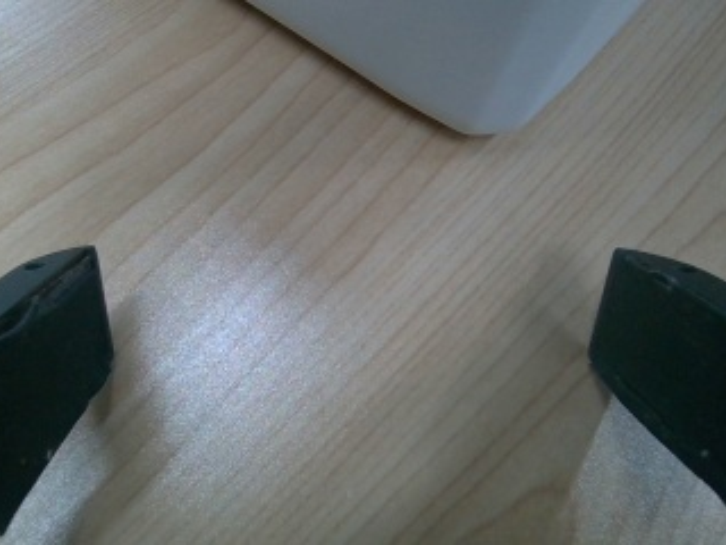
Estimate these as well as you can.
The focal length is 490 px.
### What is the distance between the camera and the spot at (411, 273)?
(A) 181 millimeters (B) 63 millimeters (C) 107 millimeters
C

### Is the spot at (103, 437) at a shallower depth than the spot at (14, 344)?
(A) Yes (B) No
B

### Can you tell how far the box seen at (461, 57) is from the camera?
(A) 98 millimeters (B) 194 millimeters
A

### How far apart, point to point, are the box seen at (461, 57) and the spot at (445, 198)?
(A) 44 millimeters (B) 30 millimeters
B

